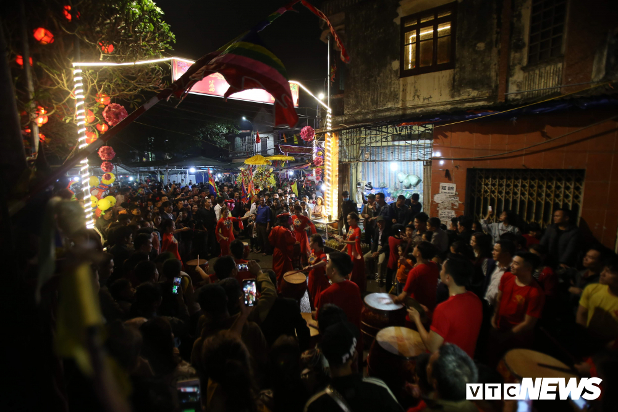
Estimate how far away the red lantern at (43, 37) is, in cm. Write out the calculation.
Edge pixels: (35, 29), (52, 42)
Physical size ~ 35.0 cm
Size in pixels = sqrt((52 - 35)**2 + (42 - 29)**2) = 21 px
Focal length ~ 290 px
Depth = focal length * physical size / size in pixels = 290 * 35.0 / 21 = 483.3 cm
